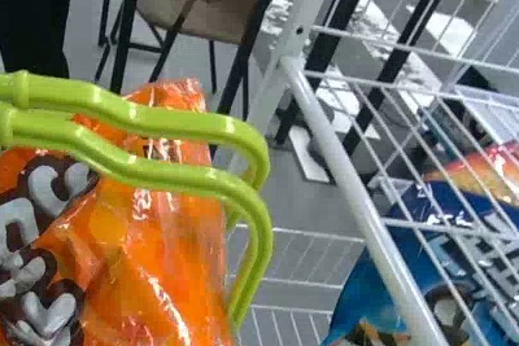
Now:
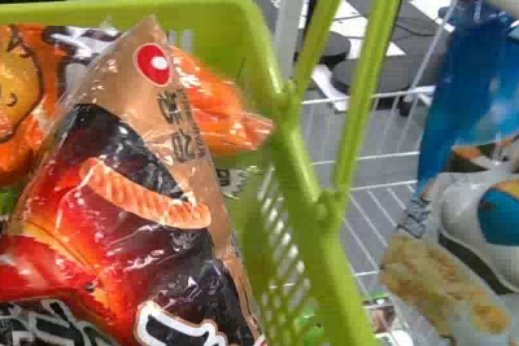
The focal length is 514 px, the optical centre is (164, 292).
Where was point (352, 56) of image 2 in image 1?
[332, 128]
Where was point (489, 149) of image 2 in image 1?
[386, 338]
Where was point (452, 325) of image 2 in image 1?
out of view
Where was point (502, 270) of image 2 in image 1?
out of view
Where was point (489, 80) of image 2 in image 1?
hidden
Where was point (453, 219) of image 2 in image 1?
out of view
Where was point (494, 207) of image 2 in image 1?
out of view
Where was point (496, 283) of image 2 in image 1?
out of view
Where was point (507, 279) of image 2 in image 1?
out of view
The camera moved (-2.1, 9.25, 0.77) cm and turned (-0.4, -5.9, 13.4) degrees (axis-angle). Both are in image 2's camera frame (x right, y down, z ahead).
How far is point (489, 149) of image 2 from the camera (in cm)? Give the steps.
In image 1: (386, 338)
Lens distortion: too large to triangulate
Estimated depth ~ 37.3 cm
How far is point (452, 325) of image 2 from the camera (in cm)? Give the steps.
In image 1: out of view, so can't triangulate
Estimated depth ~ 41.1 cm
